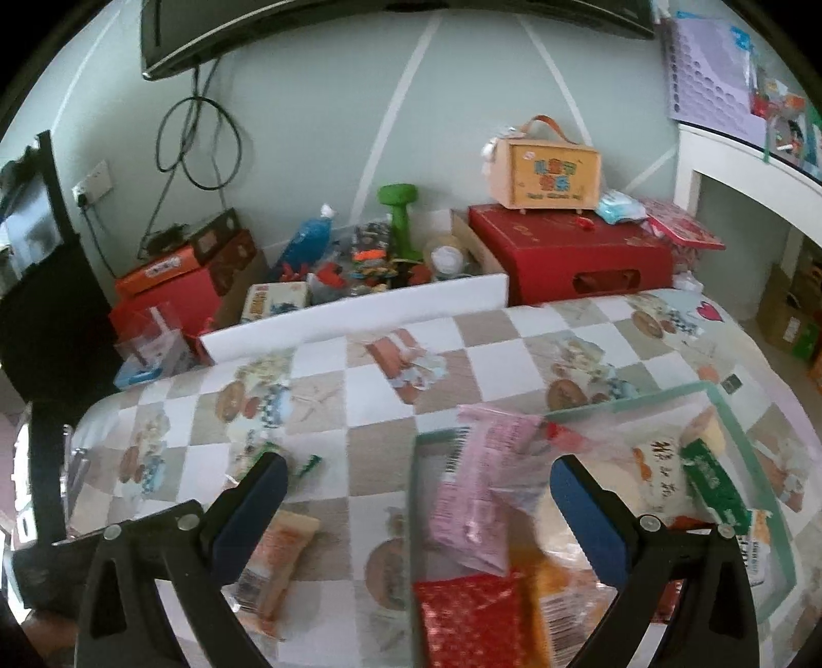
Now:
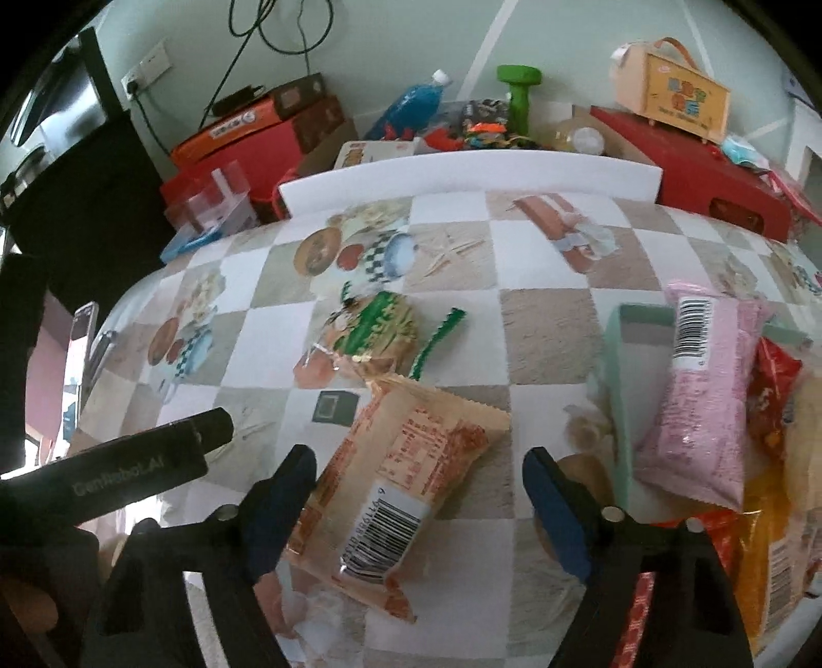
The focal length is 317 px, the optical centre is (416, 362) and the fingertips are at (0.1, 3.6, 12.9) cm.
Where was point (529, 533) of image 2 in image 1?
[363, 588]
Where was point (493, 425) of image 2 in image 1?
[306, 528]
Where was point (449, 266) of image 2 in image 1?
[314, 413]
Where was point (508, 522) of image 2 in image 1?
[349, 582]
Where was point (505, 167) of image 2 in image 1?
[364, 312]
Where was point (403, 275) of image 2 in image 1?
[284, 422]
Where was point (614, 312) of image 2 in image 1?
[410, 441]
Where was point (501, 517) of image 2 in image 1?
[343, 579]
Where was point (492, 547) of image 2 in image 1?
[340, 597]
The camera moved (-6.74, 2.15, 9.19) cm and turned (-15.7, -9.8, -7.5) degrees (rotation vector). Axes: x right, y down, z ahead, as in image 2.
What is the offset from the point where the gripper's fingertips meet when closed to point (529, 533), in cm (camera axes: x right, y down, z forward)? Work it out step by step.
Same point in image 1: (363, 588)
Lens distortion: too large to triangulate
Depth by eye ≈ 11.5 cm
Right of the camera ≈ 4.8 cm
Down from the camera ≈ 7.3 cm
From the fingertips = (right, down, depth) - fingertips = (4.8, 7.3, 11.5) - (0.1, 3.6, 12.9) = (4.7, 3.7, -1.4) cm
Is that point where the fingertips would close? no
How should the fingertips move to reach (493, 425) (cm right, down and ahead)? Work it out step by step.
Same point in image 1: (306, 528)
Lens distortion: too large to triangulate
Depth by eye ≈ 12.4 cm
Right of the camera ≈ 3.1 cm
Down from the camera ≈ 2.6 cm
From the fingertips = (right, down, depth) - fingertips = (3.1, 2.6, 12.4) - (0.1, 3.6, 12.9) = (3.0, -1.0, -0.5) cm
Is that point where the fingertips would close? maybe
